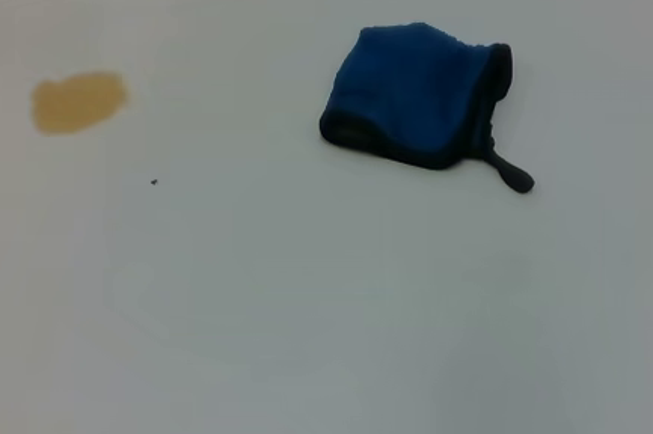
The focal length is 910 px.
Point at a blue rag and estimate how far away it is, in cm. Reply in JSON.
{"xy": [415, 94], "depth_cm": 62.5}
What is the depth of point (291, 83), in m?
0.648
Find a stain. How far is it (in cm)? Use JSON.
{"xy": [80, 101], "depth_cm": 63.9}
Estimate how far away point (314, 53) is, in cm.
66.5
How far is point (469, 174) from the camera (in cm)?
60.2
